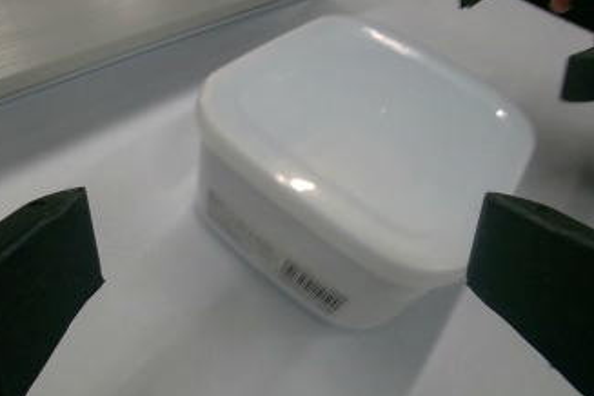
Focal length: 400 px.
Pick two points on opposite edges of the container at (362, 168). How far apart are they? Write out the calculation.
Real size ≈ 12.9 cm
Edge pixels: (276, 284), (411, 44)
Size in pixels = √((411 - 276)² + (284 - 44)²) = 275 px
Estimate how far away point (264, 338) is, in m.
0.16
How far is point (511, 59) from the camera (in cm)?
35.7
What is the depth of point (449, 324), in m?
0.18
